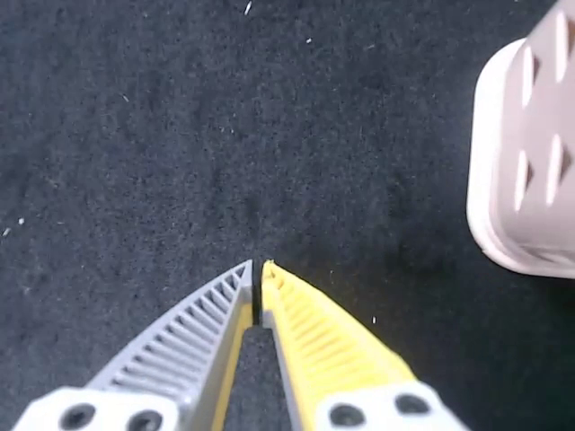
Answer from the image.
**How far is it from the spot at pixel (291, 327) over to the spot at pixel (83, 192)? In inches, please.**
My estimate is 3.7 inches.

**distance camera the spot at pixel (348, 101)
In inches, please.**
It's roughly 5.5 inches from the lens.

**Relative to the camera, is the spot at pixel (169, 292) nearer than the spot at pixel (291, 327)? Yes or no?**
no

